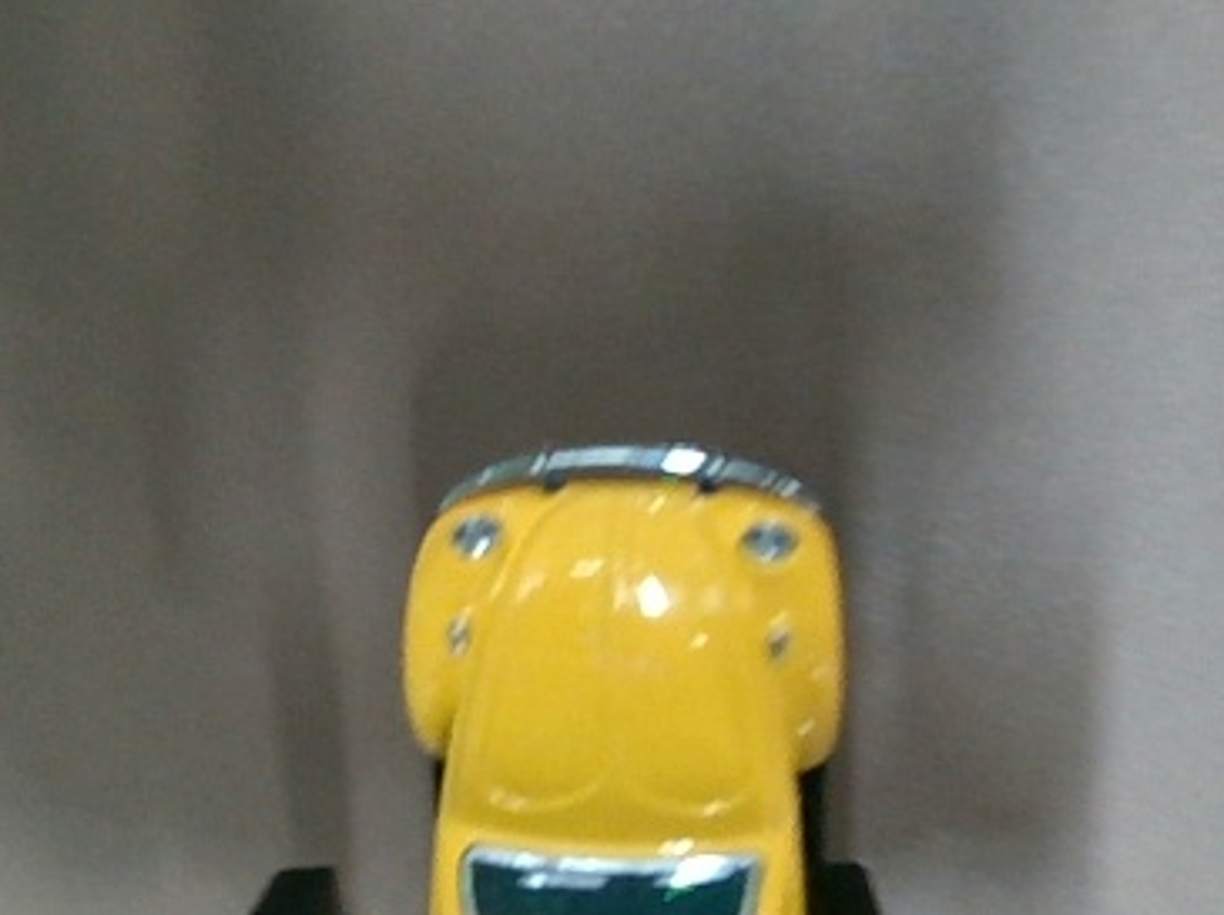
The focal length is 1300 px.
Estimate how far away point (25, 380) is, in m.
0.153
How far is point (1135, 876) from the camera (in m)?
0.155
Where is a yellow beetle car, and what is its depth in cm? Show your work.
Location: (625, 611)
Endpoints: (434, 846), (803, 846)
Apparent span = 803 - 434 = 369 px
Actual span: about 3.7 cm
Depth = focal length * actual span / apparent span = 1300 * 3.7 / 369 = 13.0 cm
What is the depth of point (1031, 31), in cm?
14.3
